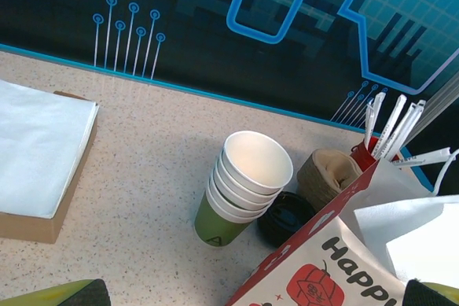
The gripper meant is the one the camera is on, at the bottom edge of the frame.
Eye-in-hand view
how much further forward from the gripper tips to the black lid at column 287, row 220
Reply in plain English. Only counting the approach direction, the black lid at column 287, row 220 is forward of the fingertip plane by 350 mm.
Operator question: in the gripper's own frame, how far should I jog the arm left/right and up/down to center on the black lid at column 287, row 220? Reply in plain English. To center the black lid at column 287, row 220 on the tool axis, the gripper moves 50 mm to the right and 206 mm down.
